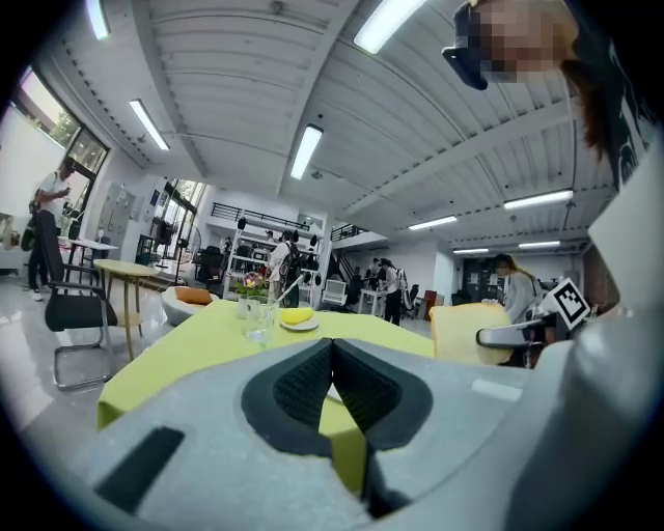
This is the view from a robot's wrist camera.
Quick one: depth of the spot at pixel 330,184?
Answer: It's roughly 3.15 m from the lens.
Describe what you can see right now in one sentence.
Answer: I see my gripper in front of a table with a yellow-green cloth, holding a glass, flowers and a plate with something yellow on it, in a large bright workspace with several people and chairs around.
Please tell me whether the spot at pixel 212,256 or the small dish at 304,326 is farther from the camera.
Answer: The spot at pixel 212,256 is deeper.
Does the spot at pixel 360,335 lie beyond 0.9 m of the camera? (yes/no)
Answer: no
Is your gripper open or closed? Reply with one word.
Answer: Closed
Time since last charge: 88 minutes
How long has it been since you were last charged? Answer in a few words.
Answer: 88 minutes
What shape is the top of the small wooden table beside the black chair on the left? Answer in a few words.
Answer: Rounded, like a disc
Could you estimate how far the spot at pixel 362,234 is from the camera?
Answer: Estimated at 5.36 m.
